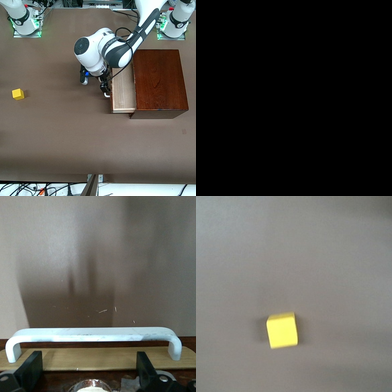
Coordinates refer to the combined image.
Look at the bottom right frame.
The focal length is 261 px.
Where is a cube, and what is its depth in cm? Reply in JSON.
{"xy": [282, 331], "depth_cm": 45.5}
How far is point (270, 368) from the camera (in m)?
0.53
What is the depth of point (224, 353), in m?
0.53
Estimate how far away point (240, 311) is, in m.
0.51
